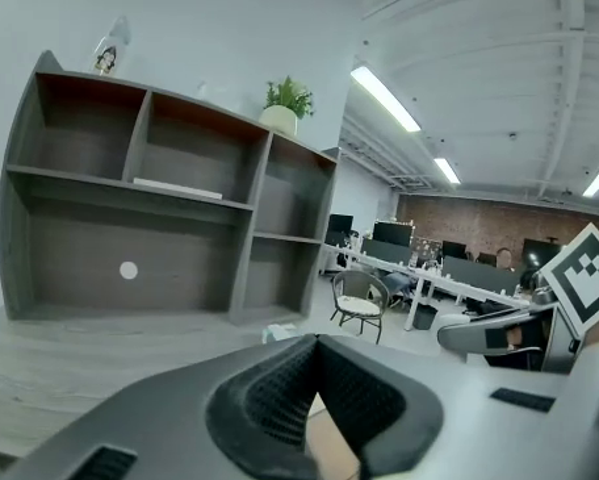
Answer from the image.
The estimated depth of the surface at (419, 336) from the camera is 6.6ft.
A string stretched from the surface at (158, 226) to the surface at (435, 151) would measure 13.4ft.
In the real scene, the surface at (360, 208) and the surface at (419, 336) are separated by 10.7ft, point to point.
